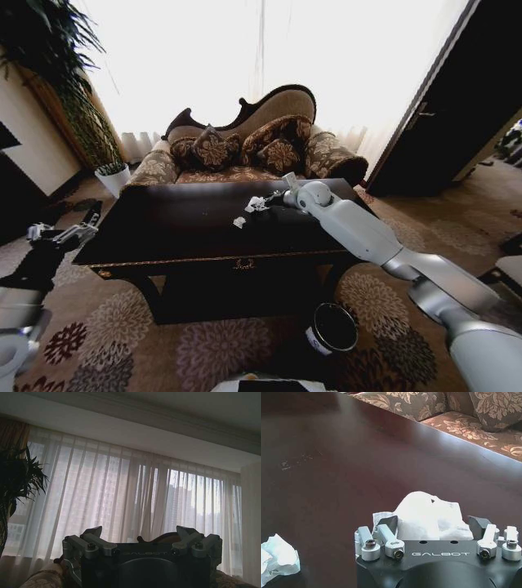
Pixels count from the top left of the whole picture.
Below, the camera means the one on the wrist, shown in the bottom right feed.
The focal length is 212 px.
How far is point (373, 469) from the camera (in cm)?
31.1
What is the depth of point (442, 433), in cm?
40.0
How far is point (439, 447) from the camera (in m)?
0.360
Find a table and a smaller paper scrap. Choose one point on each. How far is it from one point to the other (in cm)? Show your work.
Table: at (334, 450), depth: about 34.7 cm
Smaller paper scrap: at (274, 557), depth: about 17.2 cm
Difference across the image: about 11.0 cm
Depth difference = 34.7 - 17.2 = 17.5 cm
Distance = sqrt(difference across the image^2 + depth difference^2) = sqrt(11.0^2 + 17.5^2) = 20.7 cm
